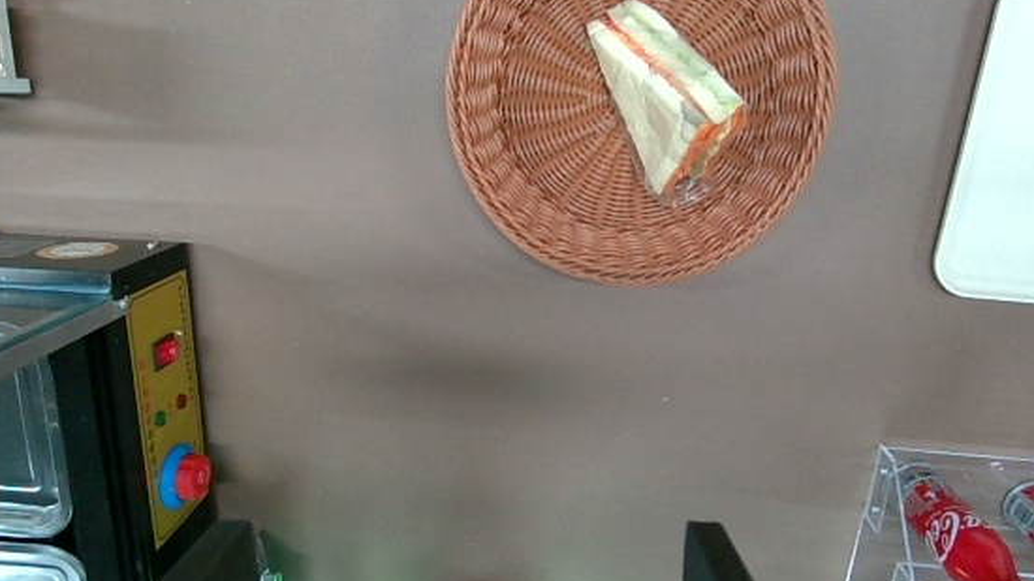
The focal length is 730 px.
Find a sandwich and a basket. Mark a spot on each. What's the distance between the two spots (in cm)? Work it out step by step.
Sandwich: pixel (681, 109), depth: about 48.7 cm
Basket: pixel (538, 134), depth: about 60.5 cm
Difference in the image plane: about 9.5 cm
Depth difference = 60.5 - 48.7 = 11.8 cm
Straight-line distance = sqrt(difference in the image plane^2 + depth difference^2) = sqrt(9.5^2 + 11.8^2) = 15.1 cm
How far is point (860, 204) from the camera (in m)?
0.62
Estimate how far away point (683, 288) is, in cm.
64.8
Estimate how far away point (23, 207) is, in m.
0.67
